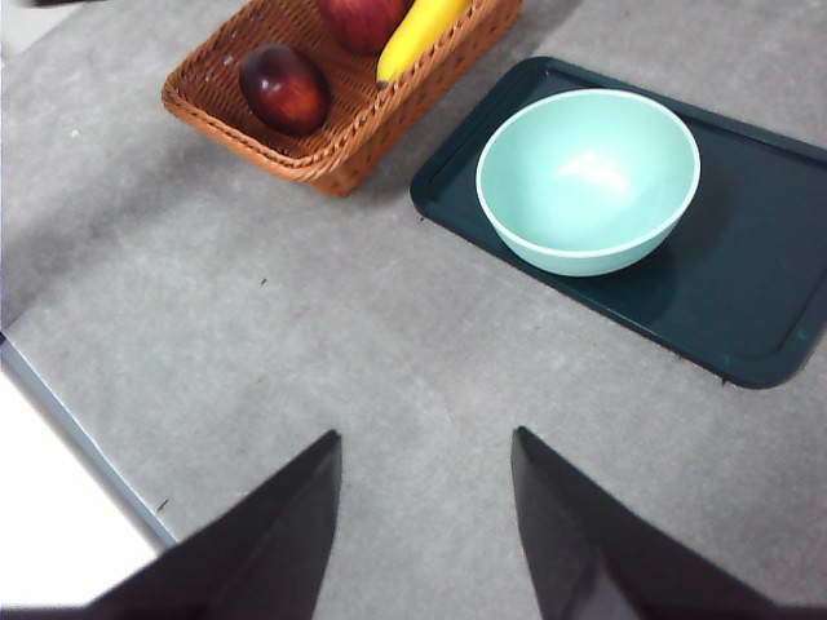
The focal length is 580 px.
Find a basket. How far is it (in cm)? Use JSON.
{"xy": [324, 160], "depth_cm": 37.1}
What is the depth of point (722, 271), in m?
0.337
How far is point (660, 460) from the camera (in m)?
0.299
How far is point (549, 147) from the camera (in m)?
0.376
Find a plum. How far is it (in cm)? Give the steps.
Location: (286, 87)
Opposite edges: (252, 112), (317, 68)
Apparent size = √((317 − 252)² + (112 − 68)²) = 78 px
Physical size ≈ 6.0 cm
Depth = focal length × physical size / apparent size = 580 × 6.0 / 78 = 44.6 cm
